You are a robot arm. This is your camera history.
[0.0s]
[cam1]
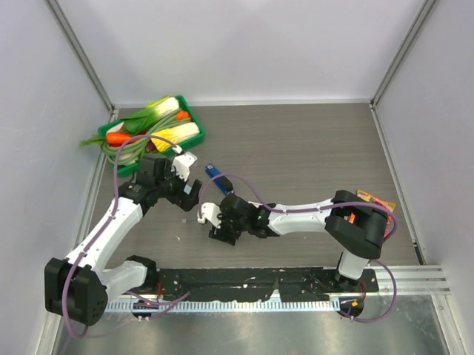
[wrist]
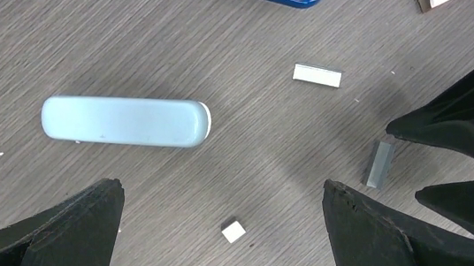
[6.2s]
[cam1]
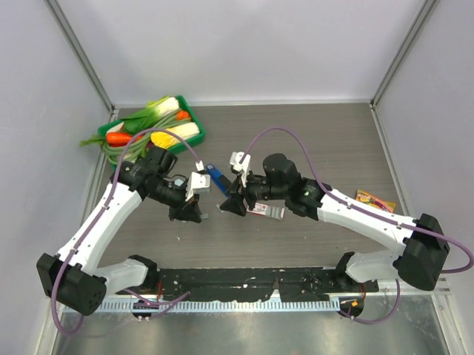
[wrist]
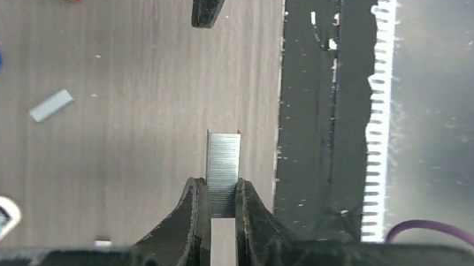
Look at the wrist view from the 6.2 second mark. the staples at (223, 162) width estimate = 1.3 cm.
